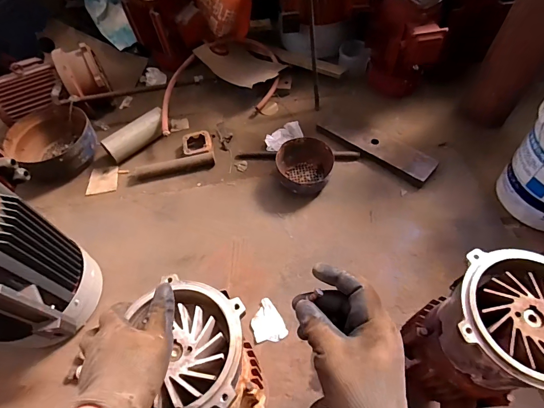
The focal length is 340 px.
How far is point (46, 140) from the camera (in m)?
1.085
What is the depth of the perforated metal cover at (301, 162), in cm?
104.6
